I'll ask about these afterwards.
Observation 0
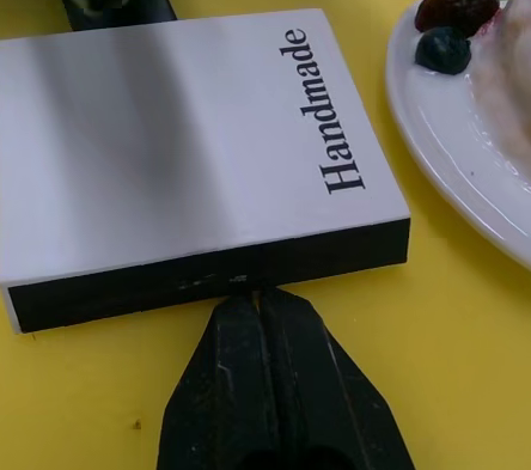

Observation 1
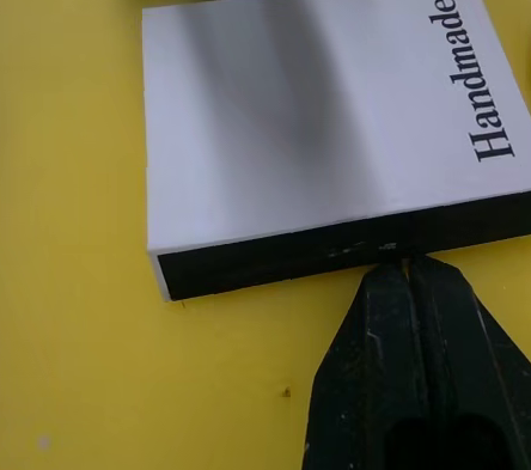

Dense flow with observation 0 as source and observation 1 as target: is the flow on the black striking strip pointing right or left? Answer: Right.
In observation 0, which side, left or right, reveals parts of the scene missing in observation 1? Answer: Right.
